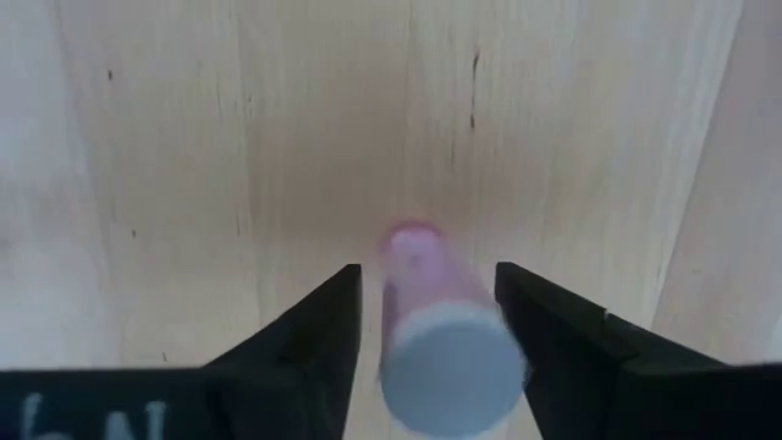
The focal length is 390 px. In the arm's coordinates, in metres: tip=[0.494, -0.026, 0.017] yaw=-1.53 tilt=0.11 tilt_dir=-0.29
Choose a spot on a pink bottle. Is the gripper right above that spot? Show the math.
Pink bottle: at (434, 324)
Where the gripper would land: (431, 284)
Gap right in the image ≈ -0.004 m
Gap up in the image ≈ 0.008 m (measured in the arm's xy plane; from this camera angle, the point appears below the landing spot)
Image right, in the arm's axes = (cos(yaw), sin(yaw)) = (cos(-1.53), sin(-1.53)) = (0.041, -0.999)
Image up, in the arm's axes = (-sin(yaw), cos(yaw)) = (0.999, 0.041)
Move = gap right × image right + gap up × image up = -0.004 × (0.041, -0.999) + 0.008 × (0.999, 0.041) = (0.008, 0.004) m
Goal = tip + move = (0.494, -0.026) + (0.008, 0.004) = (0.502, -0.022) m
Length of the move = √(0.008² + 0.004²) = 0.009 m
Lined up (within 0.02 m)? 0.009 < 0.02, so yes
